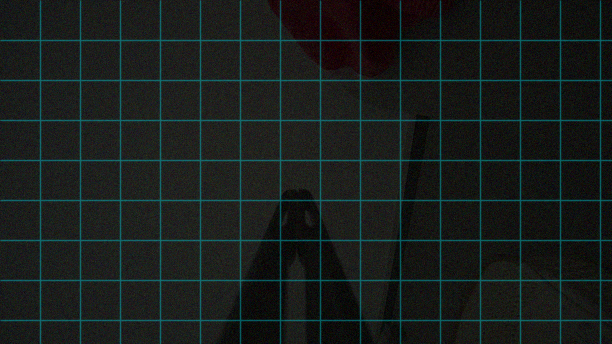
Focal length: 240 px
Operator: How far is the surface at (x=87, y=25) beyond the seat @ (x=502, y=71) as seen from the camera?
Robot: 0.326 m
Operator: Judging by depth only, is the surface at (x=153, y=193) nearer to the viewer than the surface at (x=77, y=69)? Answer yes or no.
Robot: No
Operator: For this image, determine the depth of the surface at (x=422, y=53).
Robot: 0.188 m
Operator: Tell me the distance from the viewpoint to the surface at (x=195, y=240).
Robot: 0.728 m
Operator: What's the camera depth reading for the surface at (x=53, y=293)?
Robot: 0.718 m
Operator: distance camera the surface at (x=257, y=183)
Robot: 0.674 m
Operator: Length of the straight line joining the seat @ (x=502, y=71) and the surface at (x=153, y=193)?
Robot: 0.756 m
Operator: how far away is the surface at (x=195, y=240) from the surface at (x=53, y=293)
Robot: 0.536 m
